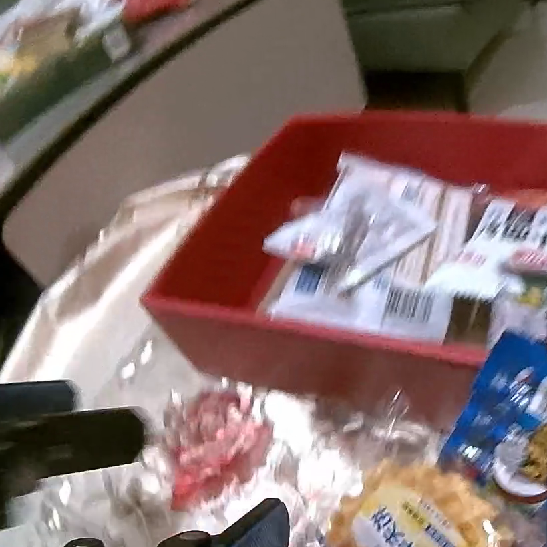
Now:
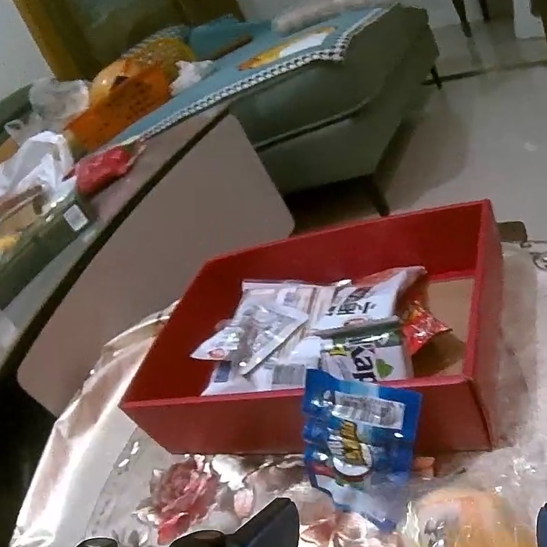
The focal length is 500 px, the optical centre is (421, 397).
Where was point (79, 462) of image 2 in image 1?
[67, 356]
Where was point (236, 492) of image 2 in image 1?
[300, 459]
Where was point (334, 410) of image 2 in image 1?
[531, 402]
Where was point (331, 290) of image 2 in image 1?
[467, 196]
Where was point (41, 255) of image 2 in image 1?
[64, 83]
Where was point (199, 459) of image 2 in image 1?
[244, 391]
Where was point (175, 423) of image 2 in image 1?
[221, 341]
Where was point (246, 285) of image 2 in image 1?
[345, 161]
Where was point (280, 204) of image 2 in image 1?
[357, 79]
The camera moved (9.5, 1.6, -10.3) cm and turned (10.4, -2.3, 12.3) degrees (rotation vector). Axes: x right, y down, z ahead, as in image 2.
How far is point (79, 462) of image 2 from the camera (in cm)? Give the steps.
Same point in image 1: (67, 356)
Lens distortion: too large to triangulate
Depth by eye: about 41.9 cm
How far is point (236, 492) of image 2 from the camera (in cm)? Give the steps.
Same point in image 1: (300, 459)
Lens distortion: too large to triangulate
Depth by eye: about 33.6 cm
